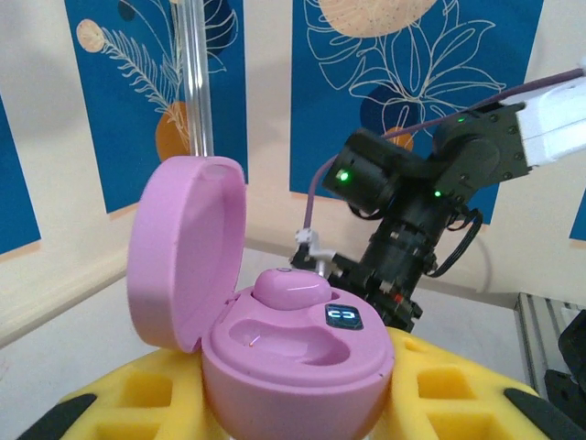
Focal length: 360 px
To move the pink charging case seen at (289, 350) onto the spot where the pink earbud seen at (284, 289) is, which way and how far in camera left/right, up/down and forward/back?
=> 1 millimeter left, 10 millimeters up and 13 millimeters forward
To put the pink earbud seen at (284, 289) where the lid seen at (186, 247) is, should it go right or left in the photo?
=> Left
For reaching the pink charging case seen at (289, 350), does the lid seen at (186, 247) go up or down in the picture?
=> Down
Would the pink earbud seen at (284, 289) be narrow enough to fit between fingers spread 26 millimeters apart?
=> Yep
